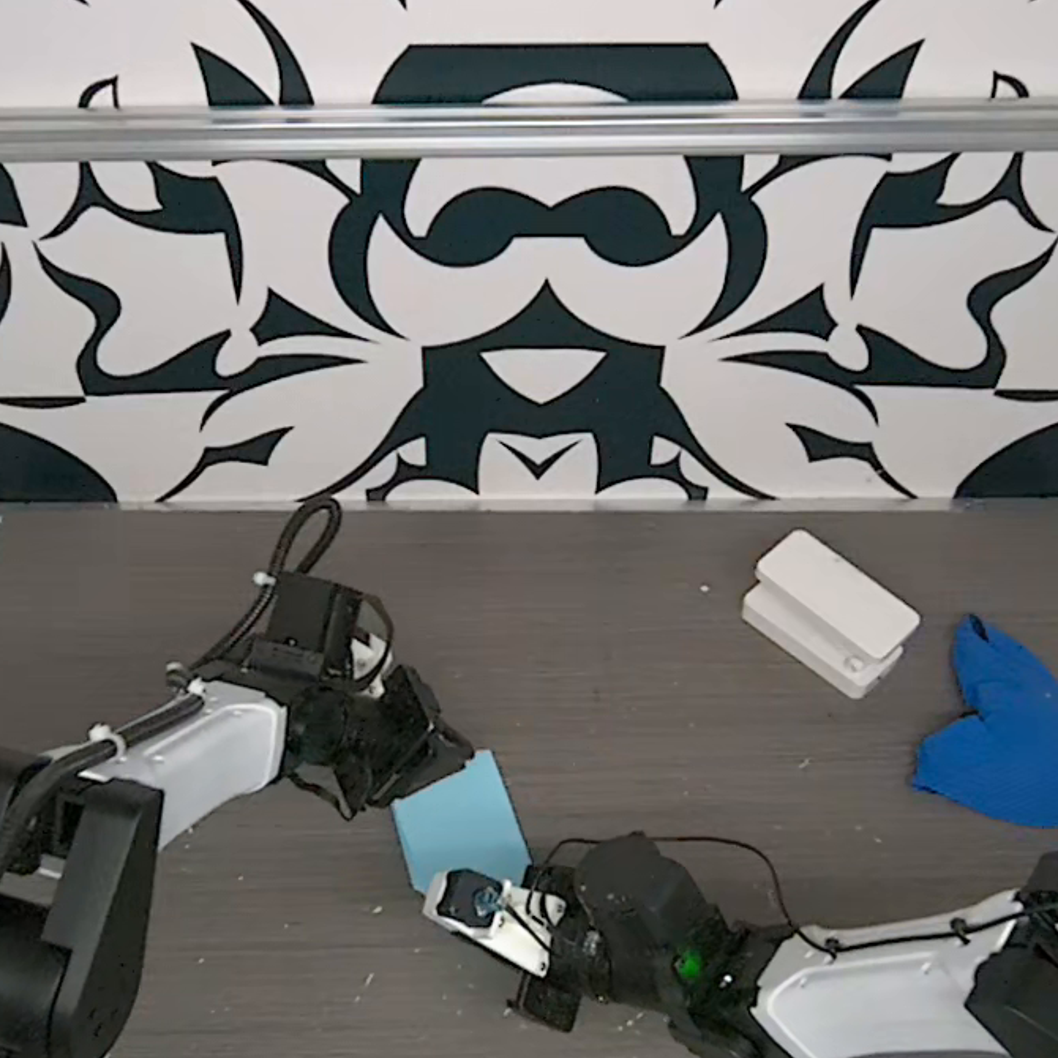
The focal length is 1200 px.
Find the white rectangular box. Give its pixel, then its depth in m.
(832, 618), 1.071 m
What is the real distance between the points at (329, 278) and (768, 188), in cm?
39.4
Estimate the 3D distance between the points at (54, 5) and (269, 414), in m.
0.413
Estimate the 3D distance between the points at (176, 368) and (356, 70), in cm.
34.9
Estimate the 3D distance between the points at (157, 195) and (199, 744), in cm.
58.6
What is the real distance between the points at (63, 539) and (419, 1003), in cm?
62.5
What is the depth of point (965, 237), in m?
1.060
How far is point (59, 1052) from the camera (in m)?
0.512
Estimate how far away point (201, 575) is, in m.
1.239
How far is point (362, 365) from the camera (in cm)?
115.9
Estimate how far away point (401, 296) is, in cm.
109.7
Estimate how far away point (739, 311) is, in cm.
112.3
